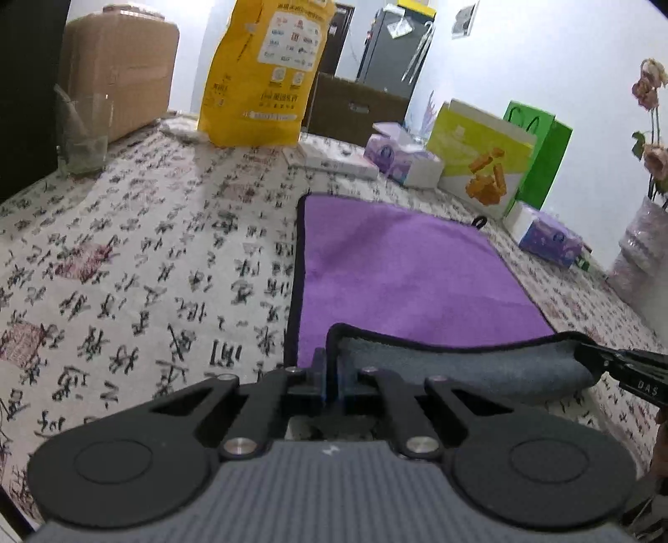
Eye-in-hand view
Q1. Between the grey roll at <460, 368> and the purple towel at <401, 271>, what's closest to the camera?
A1. the grey roll

Q2. Please report the distance between the lens and the spot at <315, 124>.
A2. 1179 mm

Q3. 300 mm — is the spot at <496, 384> closer than that to the camera?
A3. yes

